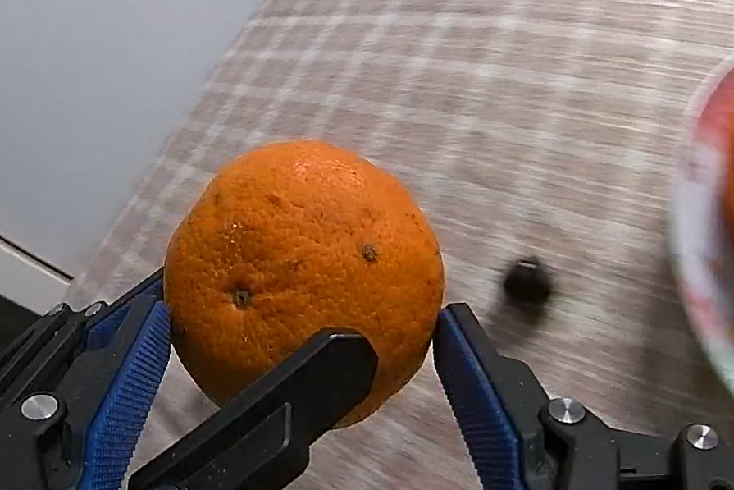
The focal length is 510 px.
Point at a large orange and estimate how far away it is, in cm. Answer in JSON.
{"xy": [300, 240], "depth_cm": 10.5}
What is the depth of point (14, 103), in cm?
35.6
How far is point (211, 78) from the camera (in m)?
0.442
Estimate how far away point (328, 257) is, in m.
0.104
